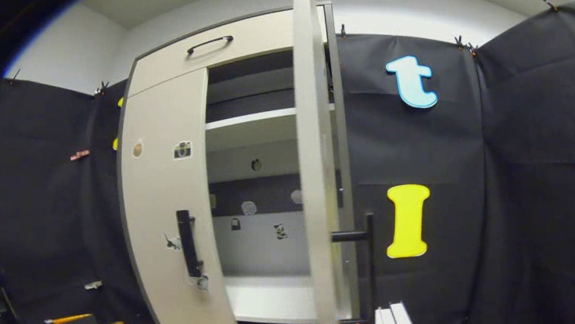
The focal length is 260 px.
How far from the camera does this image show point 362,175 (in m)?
0.771

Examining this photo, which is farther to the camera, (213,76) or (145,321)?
(145,321)

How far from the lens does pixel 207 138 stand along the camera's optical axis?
23.22 inches

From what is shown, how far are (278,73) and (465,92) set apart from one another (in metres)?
0.672

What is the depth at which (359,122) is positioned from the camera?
796mm

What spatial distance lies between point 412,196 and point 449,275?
0.373m

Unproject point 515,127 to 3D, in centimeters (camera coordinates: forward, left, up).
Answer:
(65.4, -83.2, 21.8)

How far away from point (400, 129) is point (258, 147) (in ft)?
1.519

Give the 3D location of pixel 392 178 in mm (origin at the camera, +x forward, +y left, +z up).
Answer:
(756, -336, -51)

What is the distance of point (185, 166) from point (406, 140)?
2.175 feet

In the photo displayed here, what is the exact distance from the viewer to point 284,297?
0.511m

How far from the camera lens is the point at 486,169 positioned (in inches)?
26.84

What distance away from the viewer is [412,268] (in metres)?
0.701

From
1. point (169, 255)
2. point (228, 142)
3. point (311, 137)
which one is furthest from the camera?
point (228, 142)

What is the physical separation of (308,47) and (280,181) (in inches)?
22.11

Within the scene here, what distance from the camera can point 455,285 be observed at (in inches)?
25.69

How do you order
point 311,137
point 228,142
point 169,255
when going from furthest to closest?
point 228,142, point 169,255, point 311,137

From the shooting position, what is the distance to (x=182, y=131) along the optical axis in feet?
1.591

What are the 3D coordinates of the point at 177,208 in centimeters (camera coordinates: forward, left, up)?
(46.6, 22.7, -9.3)

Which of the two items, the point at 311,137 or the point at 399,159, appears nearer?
the point at 311,137

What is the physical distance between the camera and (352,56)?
0.834 m

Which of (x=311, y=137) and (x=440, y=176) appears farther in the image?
(x=440, y=176)

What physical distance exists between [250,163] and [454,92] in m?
0.759
